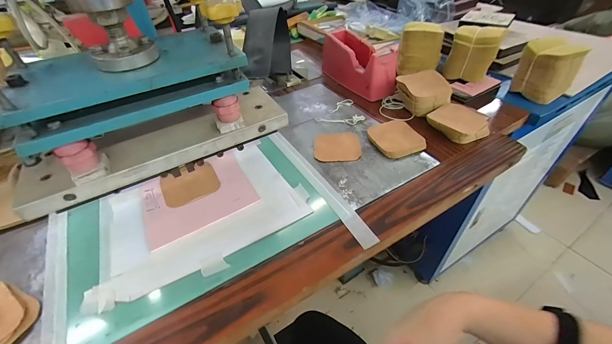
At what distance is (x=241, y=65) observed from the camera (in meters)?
0.301

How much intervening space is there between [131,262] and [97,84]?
209 mm

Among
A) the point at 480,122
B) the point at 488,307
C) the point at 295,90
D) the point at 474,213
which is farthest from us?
the point at 474,213

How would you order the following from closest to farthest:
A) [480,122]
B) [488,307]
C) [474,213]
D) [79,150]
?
[79,150] < [488,307] < [480,122] < [474,213]

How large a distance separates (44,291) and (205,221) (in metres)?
0.187

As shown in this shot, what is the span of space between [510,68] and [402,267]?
2.612ft

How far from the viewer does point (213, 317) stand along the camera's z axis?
29.2cm

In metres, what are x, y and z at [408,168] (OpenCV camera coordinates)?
(0.160, -0.005, 0.438)

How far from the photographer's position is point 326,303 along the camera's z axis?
102.2 cm

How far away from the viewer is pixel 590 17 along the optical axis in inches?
49.30

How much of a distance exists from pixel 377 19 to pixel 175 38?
67.1 cm

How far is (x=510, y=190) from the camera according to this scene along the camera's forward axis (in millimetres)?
1019

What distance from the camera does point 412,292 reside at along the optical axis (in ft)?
3.636

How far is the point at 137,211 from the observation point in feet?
1.303

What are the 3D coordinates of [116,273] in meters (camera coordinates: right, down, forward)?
(-0.226, 0.120, 0.332)

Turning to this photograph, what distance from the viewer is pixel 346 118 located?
1.780 ft

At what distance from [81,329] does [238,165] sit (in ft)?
0.890

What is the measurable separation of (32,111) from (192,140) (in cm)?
14.5

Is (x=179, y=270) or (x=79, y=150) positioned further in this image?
(x=179, y=270)

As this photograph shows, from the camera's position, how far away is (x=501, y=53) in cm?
66.3

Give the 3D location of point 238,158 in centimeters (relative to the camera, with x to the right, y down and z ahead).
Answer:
(-11.3, -2.2, 46.8)

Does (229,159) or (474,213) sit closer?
(229,159)

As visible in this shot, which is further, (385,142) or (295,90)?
(295,90)
